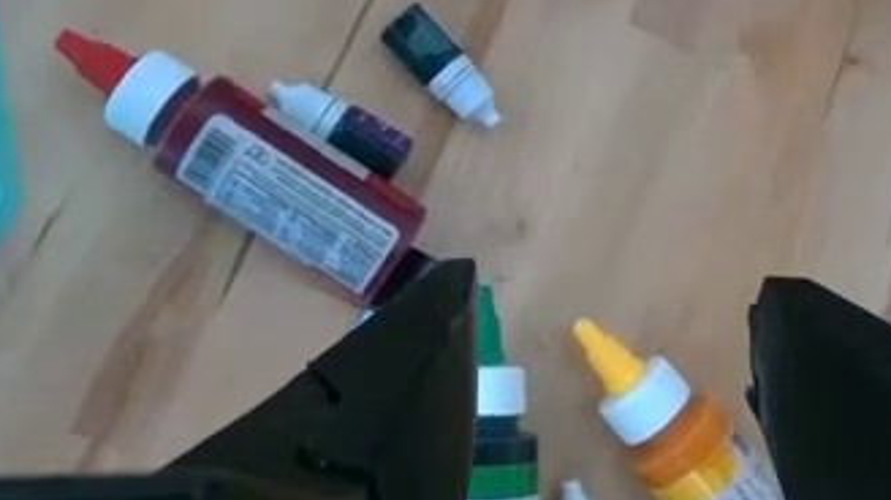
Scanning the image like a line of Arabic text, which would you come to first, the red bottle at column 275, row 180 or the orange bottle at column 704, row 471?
the orange bottle
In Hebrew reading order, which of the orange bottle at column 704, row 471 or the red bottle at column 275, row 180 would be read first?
the orange bottle
